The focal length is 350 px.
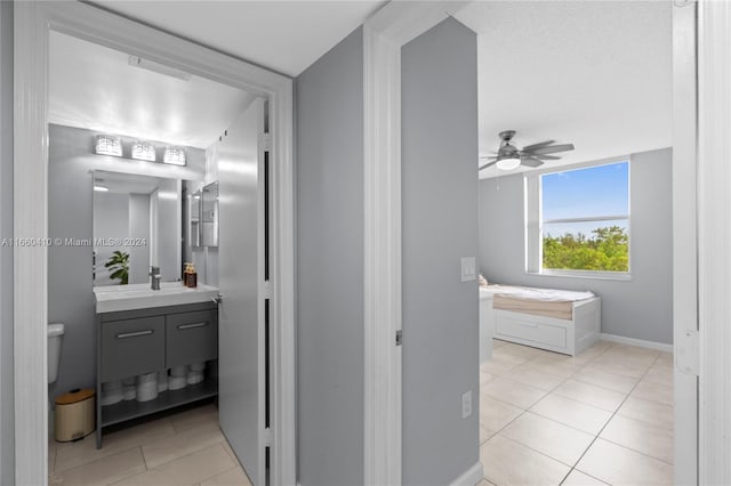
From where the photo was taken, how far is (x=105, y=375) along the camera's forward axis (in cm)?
233

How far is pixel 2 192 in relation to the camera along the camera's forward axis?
3.76 ft

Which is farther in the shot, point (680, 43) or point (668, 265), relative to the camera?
point (668, 265)

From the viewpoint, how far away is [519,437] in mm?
2359

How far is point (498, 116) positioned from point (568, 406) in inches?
100

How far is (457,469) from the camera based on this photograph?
5.84 ft

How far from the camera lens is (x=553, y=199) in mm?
5250

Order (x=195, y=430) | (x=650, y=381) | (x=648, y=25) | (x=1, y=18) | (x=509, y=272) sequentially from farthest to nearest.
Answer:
(x=509, y=272), (x=650, y=381), (x=195, y=430), (x=648, y=25), (x=1, y=18)

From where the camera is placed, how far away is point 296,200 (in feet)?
6.16

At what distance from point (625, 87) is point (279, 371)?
3.07 m

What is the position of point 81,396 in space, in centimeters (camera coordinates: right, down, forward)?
(-200, 108, 243)

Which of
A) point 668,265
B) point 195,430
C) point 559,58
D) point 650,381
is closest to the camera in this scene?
point 559,58

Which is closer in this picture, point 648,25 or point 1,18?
point 1,18

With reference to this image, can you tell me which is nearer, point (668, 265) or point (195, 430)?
point (195, 430)

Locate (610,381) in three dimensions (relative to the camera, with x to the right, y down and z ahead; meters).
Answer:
(2.34, 1.33, 3.30)

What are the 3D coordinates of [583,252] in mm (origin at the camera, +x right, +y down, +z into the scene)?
(3139, 140, 4980)

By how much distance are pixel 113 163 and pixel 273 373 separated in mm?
2331

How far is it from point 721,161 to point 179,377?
3.40m

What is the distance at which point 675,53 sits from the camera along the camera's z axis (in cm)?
71

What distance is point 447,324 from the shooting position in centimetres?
169

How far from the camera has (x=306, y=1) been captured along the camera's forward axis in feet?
4.30

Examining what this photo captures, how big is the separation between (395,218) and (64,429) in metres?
2.72

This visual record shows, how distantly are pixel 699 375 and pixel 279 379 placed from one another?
5.53ft
